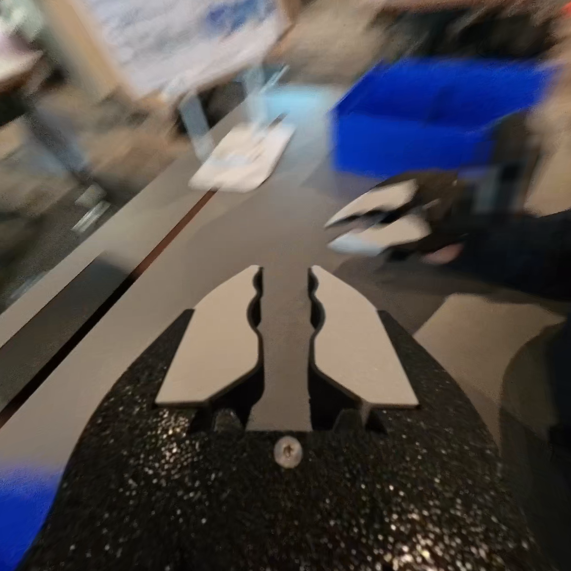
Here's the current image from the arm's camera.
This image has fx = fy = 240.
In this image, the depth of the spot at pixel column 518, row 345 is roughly 26.4 cm.
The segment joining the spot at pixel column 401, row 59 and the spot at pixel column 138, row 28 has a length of 292.6 cm.
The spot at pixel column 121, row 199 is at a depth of 179.1 cm.
